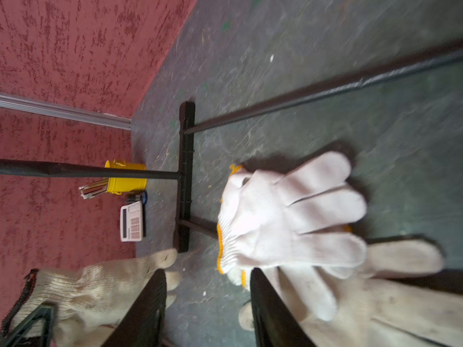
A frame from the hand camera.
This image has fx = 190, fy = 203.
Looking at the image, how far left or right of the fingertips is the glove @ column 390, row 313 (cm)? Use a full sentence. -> The TCP must translate sideways to align with the glove @ column 390, row 313, by 14.3 cm right.
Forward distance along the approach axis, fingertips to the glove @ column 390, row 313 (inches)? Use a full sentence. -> The approach depth from the fingertips to the glove @ column 390, row 313 is about 1.1 in.
